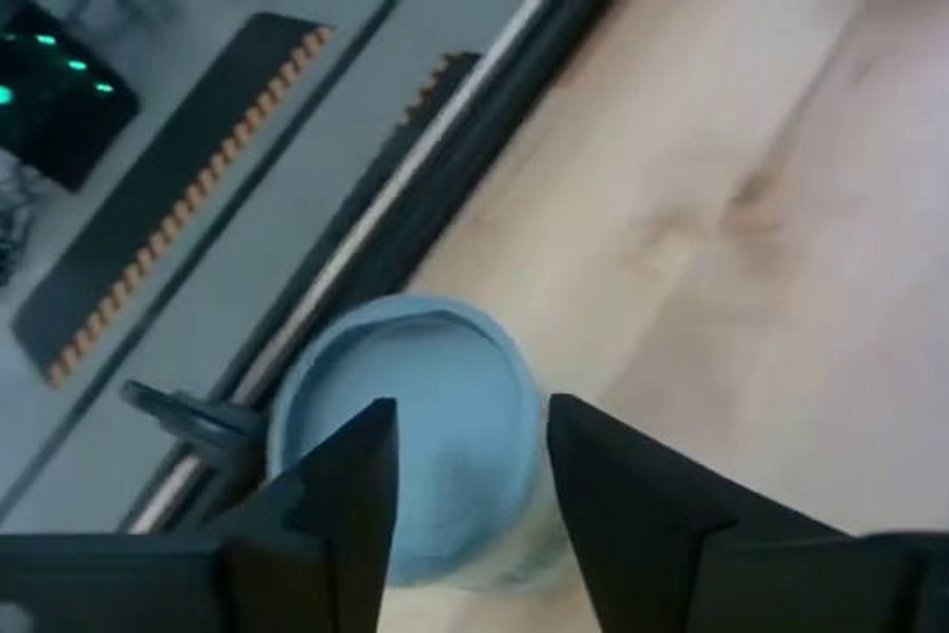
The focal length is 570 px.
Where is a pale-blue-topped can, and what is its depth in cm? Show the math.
Pixel: (412, 431)
Endpoints: (418, 296), (418, 584)
Apparent span = 584 - 296 = 288 px
Physical span ≈ 6.4 cm
Distance from the camera = focal length * physical span / apparent span = 570 * 6.4 / 288 = 12.7 cm
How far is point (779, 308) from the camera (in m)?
0.183
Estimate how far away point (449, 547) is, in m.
0.116
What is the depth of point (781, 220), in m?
0.194
